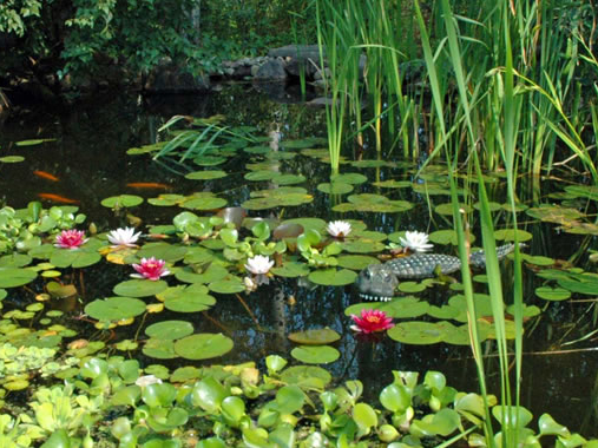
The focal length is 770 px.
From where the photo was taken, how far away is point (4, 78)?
7828mm

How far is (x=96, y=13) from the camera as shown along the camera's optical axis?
6.10 metres

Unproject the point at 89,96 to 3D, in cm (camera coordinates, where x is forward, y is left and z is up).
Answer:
(774, 212, 129)

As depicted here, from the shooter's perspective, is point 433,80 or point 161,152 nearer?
point 433,80

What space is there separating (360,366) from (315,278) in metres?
0.61

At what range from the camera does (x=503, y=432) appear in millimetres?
1529

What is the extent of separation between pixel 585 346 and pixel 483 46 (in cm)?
203

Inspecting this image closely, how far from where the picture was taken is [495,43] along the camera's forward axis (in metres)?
3.79

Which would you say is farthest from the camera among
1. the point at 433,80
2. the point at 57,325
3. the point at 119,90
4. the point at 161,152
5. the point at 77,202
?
the point at 119,90

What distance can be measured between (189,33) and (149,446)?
5.60 m

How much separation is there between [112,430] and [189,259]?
1220 millimetres

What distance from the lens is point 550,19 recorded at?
13.0 feet

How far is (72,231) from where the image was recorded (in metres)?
3.25

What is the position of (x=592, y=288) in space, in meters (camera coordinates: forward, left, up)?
(2.76, -1.04, -0.23)

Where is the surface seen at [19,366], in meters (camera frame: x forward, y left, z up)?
(2.27, 0.83, -0.42)

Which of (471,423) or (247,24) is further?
(247,24)

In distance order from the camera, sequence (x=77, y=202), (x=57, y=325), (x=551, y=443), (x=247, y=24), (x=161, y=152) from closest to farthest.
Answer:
1. (x=551, y=443)
2. (x=57, y=325)
3. (x=77, y=202)
4. (x=161, y=152)
5. (x=247, y=24)

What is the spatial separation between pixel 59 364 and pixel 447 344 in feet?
3.94

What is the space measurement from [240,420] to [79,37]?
5.38 meters

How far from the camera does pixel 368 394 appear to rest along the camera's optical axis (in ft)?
7.13

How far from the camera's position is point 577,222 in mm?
3429

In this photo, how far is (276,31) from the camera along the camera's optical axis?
1062 centimetres

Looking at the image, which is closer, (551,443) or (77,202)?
(551,443)
